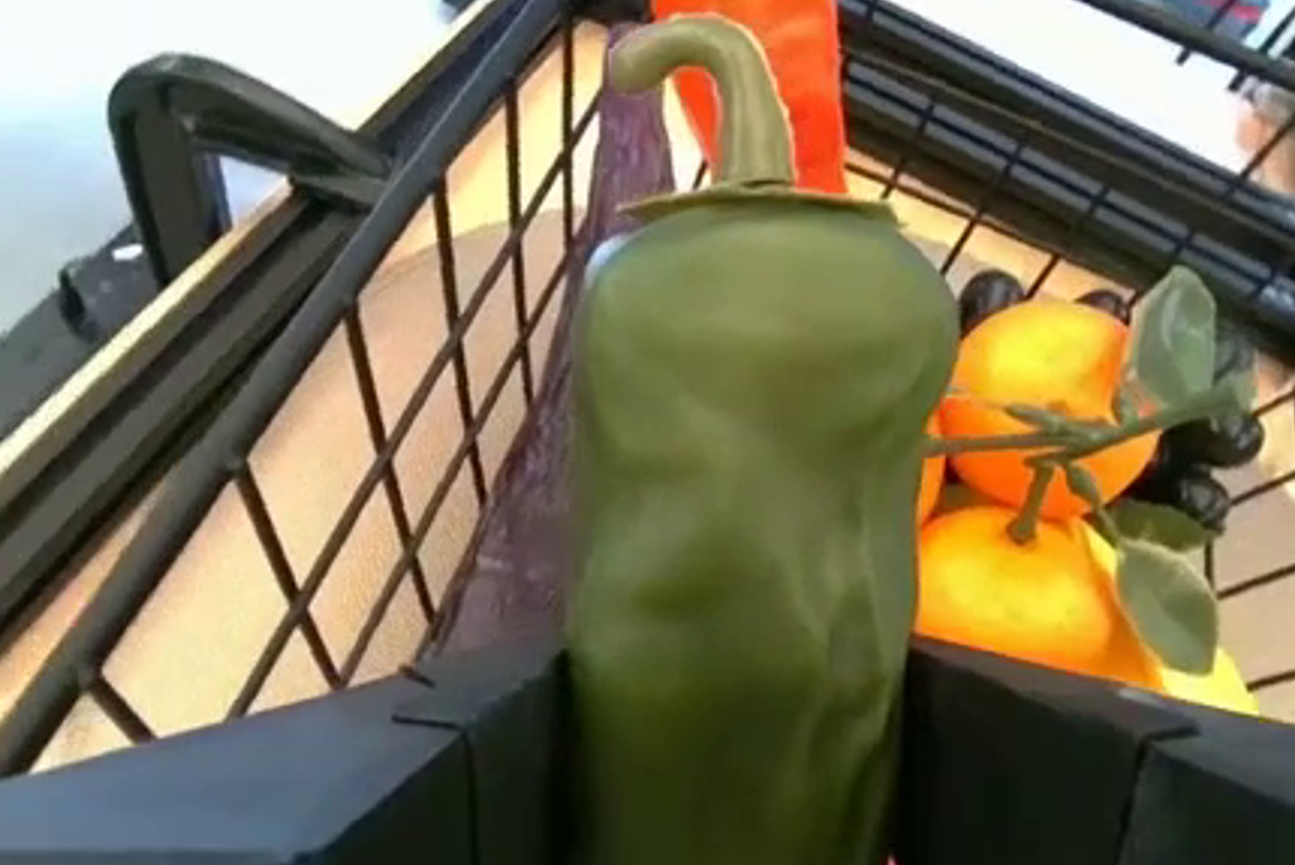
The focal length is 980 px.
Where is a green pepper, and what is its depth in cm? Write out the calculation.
Pixel: (739, 405)
Edges: (577, 522), (913, 543)
Size in the image = √((913 − 577)² + (543 − 522)²) = 337 px
Actual size ≈ 3.3 cm
Depth = focal length × actual size ÷ size in the image = 980 × 3.3 ÷ 337 = 9.6 cm
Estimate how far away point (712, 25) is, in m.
0.11
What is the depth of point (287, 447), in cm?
26.3
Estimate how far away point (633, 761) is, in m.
0.09
